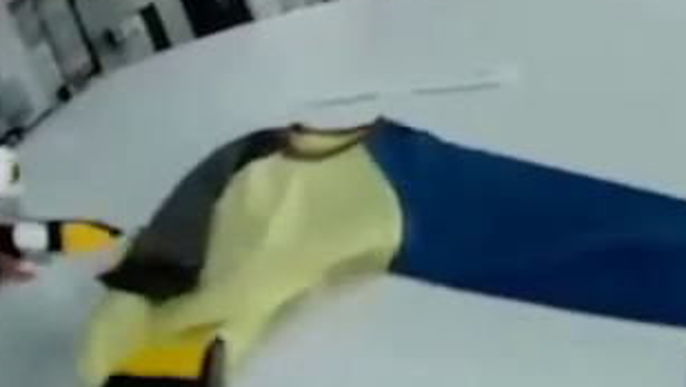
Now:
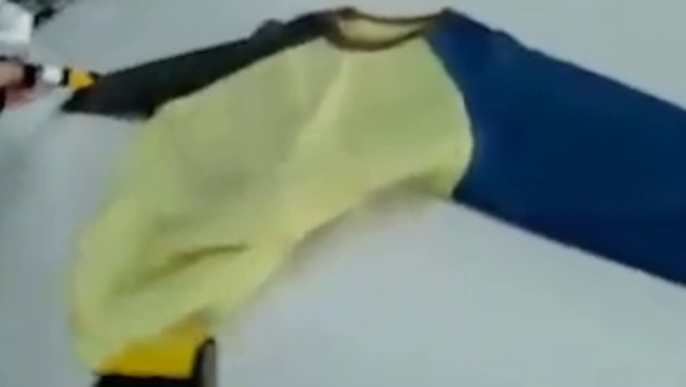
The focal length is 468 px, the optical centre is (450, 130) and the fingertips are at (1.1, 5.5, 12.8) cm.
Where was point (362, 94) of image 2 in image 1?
[313, 195]
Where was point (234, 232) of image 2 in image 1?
[216, 312]
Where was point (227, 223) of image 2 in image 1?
[211, 305]
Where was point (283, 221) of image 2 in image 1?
[256, 299]
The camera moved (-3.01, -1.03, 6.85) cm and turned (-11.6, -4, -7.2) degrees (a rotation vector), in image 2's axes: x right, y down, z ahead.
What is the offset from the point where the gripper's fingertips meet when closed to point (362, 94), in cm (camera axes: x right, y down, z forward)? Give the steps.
In image 1: (313, 195)
Lens distortion: too large to triangulate
Depth ≈ 36.2 cm
Right of the camera = (x - centre x) * depth / focal length = (362 - 450) * 36.2 / 468 = -6.8 cm
Down from the camera = (y - centre y) * depth / focal length = (94 - 130) * 36.2 / 468 = -2.8 cm
Offset = (right, down, depth) - fingertips = (-6.8, -2.8, 36.2) - (1.1, 5.5, 12.8) = (-7.9, -8.3, 23.4) cm
Would the fingertips close on that exact spot? no
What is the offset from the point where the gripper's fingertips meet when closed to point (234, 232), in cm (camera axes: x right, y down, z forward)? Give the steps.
In image 1: (216, 312)
Lens distortion: too large to triangulate
Depth ≈ 24.3 cm
Right of the camera ≈ -12.4 cm
Down from the camera ≈ 5.8 cm
Offset = (right, down, depth) - fingertips = (-12.4, 5.8, 24.3) - (1.1, 5.5, 12.8) = (-13.5, 0.3, 11.5) cm
Would the fingertips close on that exact spot? no
